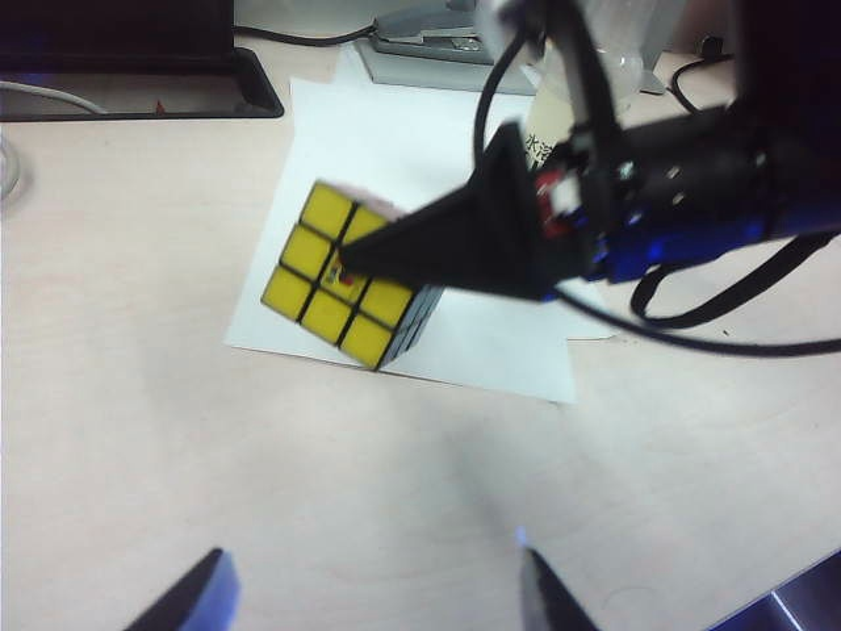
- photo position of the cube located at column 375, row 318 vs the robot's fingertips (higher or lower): Higher
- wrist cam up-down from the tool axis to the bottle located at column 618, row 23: Up: 5.9 cm
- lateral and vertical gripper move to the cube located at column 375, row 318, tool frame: Left: 1.5 cm, down: 3.5 cm
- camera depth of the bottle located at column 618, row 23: 36.8 cm
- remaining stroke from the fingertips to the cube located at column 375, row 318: 14.0 cm
